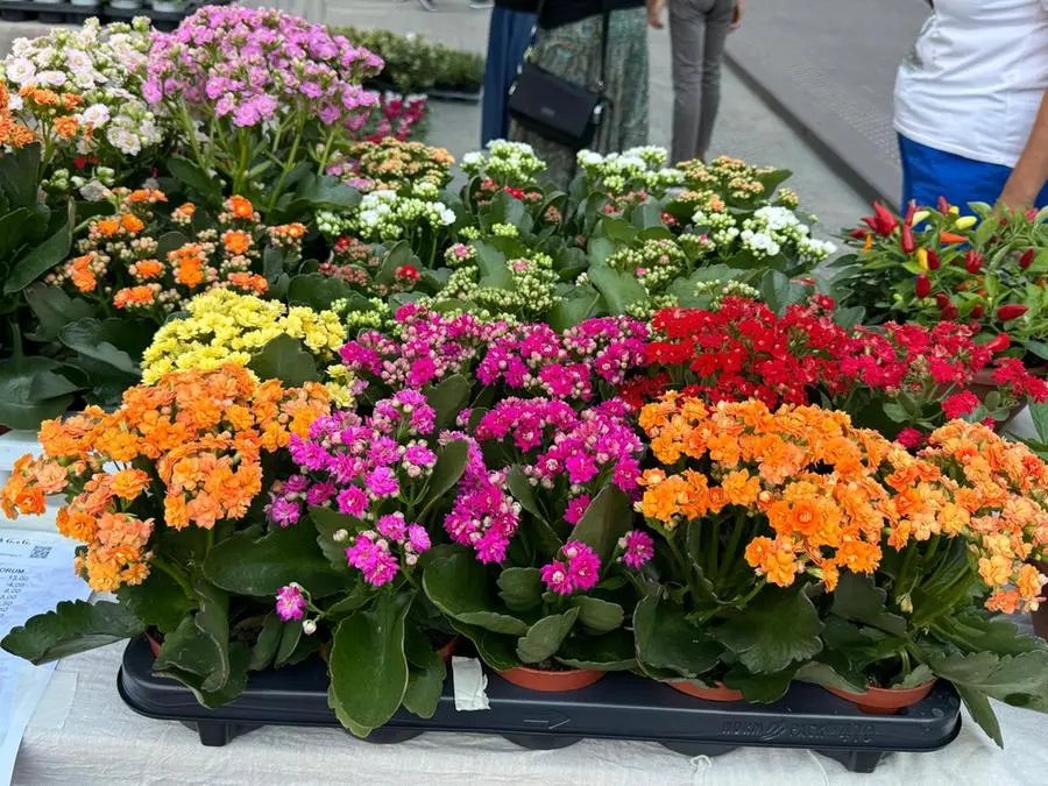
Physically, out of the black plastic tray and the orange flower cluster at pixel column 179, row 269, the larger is the black plastic tray.
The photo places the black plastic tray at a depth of 88.9 cm.
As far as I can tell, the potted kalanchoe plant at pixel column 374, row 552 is 83.1 cm from the camera.
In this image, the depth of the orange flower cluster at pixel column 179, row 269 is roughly 109.7 cm.
